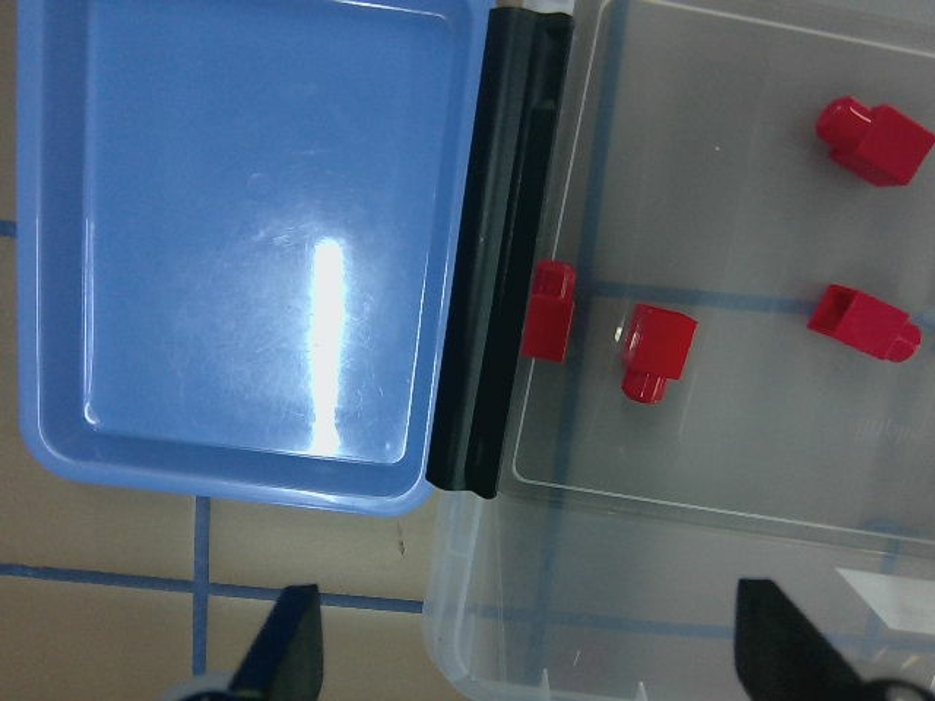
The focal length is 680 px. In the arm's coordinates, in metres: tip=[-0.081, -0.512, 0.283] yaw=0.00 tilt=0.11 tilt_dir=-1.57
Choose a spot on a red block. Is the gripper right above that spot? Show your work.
Red block: pixel (878, 142)
Spot straight below the gripper: (503, 446)
Offset right in the picture ≈ 0.219 m
Offset up in the picture ≈ 0.124 m
Picture right, in the arm's axes = (cos(yaw), sin(yaw)) = (cos(0.00), sin(0.00)) = (1.000, 0.000)
Picture up, in the arm's axes = (-sin(yaw), cos(yaw)) = (0.000, 1.000)
Move = offset right × picture right + offset up × picture up = 0.219 × (1.000, 0.000) + 0.124 × (0.000, 1.000) = (0.219, 0.124) m
Goal = tip + move = (-0.081, -0.512) + (0.219, 0.124) = (0.138, -0.388) m
Length of the move = √(0.219² + 0.124²) = 0.252 m
Lined up (within 0.02 m)? 0.252 ≥ 0.02, so no
